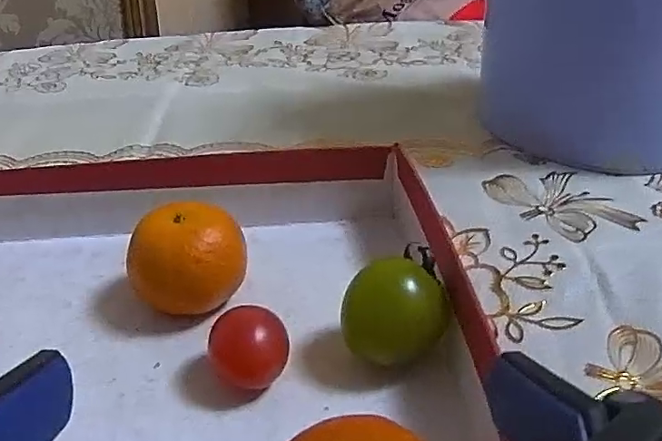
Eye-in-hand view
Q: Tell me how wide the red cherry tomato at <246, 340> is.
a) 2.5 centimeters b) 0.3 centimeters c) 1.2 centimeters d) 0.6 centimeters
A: a
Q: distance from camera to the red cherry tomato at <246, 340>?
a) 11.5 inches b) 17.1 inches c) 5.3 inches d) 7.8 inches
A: d
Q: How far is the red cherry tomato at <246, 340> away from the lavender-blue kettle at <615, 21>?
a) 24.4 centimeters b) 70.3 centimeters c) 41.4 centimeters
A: a
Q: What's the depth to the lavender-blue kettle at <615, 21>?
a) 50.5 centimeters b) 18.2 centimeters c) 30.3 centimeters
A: c
